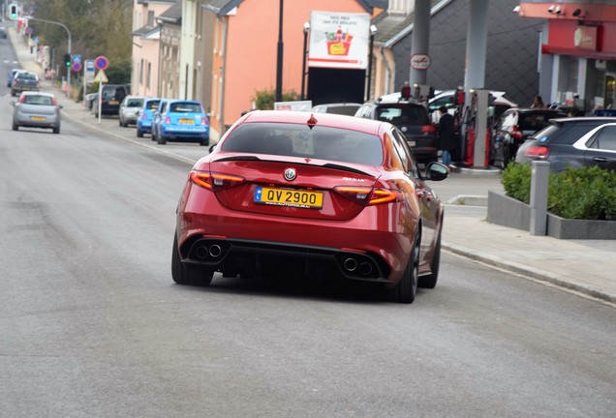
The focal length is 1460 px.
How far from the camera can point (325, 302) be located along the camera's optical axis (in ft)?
35.5

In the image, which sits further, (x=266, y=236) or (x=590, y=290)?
(x=590, y=290)

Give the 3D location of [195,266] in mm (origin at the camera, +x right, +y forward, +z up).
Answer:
(-849, 10984, -434)

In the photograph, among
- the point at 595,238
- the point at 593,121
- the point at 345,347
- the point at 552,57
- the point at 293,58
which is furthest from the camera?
the point at 293,58

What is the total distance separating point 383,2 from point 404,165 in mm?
53023

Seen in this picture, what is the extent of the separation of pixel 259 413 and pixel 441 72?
53.0 metres

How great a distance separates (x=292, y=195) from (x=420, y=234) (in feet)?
4.70

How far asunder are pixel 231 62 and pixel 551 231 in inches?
1718

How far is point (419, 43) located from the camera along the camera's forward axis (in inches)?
1628

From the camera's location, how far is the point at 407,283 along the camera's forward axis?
1101 cm

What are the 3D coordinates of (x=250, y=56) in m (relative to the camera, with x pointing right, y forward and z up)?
(-2.43, 61.59, 6.44)

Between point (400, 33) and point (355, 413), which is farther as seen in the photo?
point (400, 33)

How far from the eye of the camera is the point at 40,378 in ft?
23.7

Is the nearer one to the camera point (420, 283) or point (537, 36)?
point (420, 283)

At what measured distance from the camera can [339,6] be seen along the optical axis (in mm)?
62688

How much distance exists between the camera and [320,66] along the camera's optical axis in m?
46.8

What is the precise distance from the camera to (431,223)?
12.4 metres

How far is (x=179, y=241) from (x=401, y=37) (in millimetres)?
47220

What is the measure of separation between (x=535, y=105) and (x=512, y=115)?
539cm

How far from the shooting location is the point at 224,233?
10.6m

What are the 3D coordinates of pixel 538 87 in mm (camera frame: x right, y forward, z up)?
(9138, 57969, 4829)

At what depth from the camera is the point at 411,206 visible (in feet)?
36.0

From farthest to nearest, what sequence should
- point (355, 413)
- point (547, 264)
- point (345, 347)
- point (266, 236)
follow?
point (547, 264), point (266, 236), point (345, 347), point (355, 413)
